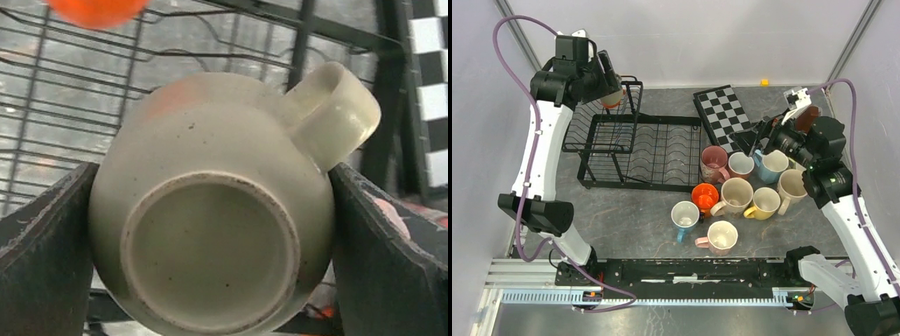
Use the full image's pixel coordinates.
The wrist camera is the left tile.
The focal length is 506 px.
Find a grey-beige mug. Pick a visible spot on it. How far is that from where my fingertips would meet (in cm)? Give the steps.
Where the fingertips would meet: pixel (213, 170), depth ≈ 14.9 cm
Grey-beige mug: pixel (213, 223), depth ≈ 11.0 cm
Forward = object depth − fingertip depth = 11.0 − 14.9 = -3.9 cm
Right of the fingertips ≈ 0.1 cm
Down from the fingertips ≈ 0.7 cm
Distance = √(forward² + right² + down²) = √((-3.9)² + 0.1² + 0.7²) = 4.0 cm
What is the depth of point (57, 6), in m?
0.248
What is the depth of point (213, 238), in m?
0.111
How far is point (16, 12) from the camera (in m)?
0.436
